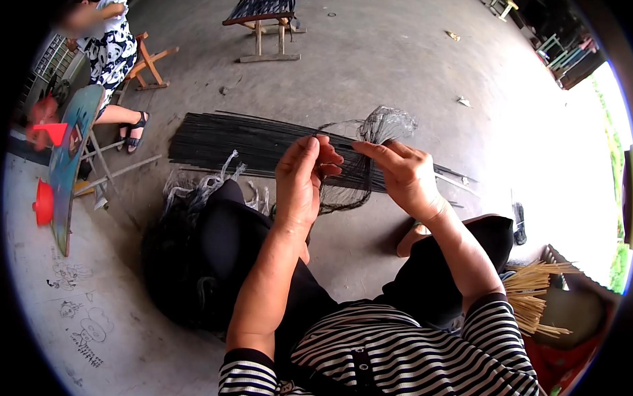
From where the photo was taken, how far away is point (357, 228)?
0.730m

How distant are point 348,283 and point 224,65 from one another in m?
1.153

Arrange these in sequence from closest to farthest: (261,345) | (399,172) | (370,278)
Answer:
(399,172) < (261,345) < (370,278)

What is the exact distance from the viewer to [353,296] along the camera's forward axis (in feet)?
2.281

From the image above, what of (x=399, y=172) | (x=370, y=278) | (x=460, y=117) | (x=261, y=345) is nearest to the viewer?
(x=399, y=172)

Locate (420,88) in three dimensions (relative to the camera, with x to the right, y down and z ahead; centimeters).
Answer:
(49.6, -52.3, 80.9)

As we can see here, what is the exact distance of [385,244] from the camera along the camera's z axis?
2.384ft

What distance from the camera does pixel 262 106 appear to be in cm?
79.2

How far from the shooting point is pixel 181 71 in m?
0.845

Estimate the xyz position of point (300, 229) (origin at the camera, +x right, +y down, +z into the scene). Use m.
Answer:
(-0.022, 0.042, 0.276)

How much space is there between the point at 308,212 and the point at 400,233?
57.9 centimetres

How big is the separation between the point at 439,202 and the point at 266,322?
0.308 metres

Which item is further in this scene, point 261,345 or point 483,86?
point 483,86

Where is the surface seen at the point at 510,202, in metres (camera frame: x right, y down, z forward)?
(1.016, 0.025, 0.740)

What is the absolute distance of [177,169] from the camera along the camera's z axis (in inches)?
29.52

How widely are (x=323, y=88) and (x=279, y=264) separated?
75.3 cm

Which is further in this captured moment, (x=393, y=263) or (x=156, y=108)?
(x=156, y=108)

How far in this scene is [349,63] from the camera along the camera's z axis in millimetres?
824

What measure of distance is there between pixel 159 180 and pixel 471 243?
1.110m

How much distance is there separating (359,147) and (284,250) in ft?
0.545

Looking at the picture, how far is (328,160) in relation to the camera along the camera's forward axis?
28.2 cm

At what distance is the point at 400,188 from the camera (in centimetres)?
24.5

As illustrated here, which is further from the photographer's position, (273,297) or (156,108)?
(156,108)
